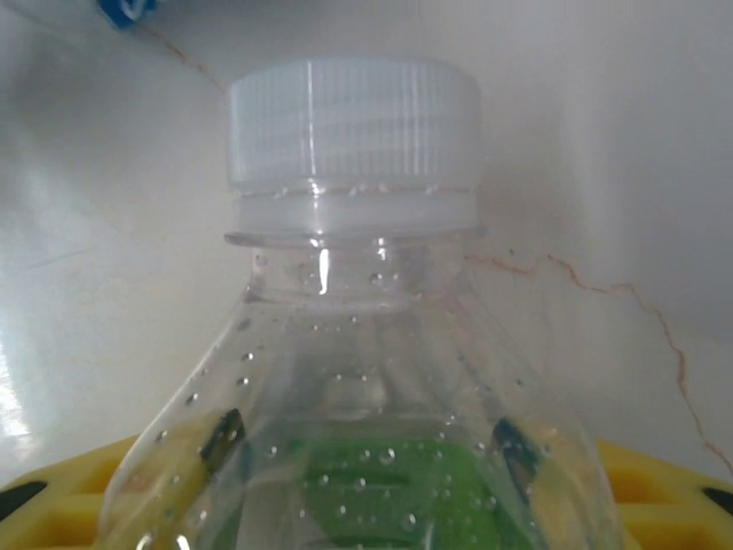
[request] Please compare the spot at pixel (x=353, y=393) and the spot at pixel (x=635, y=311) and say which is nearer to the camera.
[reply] Should be the spot at pixel (x=353, y=393).
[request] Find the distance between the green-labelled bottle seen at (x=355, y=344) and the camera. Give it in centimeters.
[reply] Close to 9.3 centimetres.
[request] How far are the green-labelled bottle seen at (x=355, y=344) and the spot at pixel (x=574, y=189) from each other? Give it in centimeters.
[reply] The distance is about 6.3 centimetres.
